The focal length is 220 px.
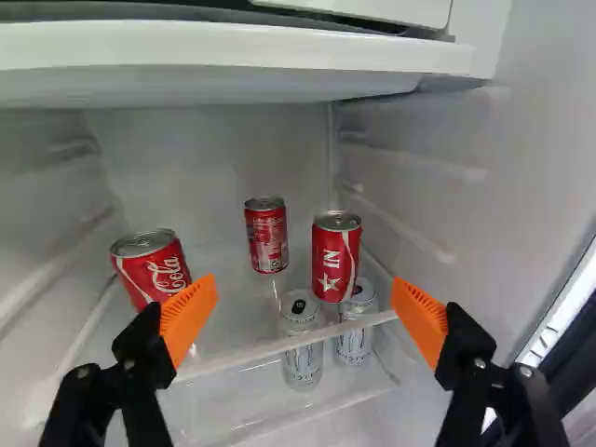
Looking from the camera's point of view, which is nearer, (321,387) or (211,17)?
(211,17)

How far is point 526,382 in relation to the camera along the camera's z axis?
0.093 meters

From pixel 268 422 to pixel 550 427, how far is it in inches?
13.73

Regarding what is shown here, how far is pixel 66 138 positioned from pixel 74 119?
39mm

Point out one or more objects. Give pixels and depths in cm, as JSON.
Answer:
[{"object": "shelf", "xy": [271, 350], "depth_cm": 22.3}, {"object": "white ledge", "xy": [234, 51], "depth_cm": 10.1}]

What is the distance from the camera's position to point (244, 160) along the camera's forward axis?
1.275ft

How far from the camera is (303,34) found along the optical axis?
4.15 inches

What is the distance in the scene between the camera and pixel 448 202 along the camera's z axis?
218 mm

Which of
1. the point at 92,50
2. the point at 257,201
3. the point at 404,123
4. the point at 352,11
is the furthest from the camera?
the point at 257,201

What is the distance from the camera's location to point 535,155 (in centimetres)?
14.9

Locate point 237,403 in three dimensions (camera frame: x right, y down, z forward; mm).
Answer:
(-112, 267, 347)

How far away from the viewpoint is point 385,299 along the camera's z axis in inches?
12.57

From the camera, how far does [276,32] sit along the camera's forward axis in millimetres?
102

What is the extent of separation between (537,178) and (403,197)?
0.432 feet

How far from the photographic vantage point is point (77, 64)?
87 millimetres

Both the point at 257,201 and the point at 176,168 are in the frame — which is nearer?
the point at 257,201

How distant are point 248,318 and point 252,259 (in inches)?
6.51

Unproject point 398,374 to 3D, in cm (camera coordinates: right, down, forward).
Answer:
(14.1, 22.0, 34.5)
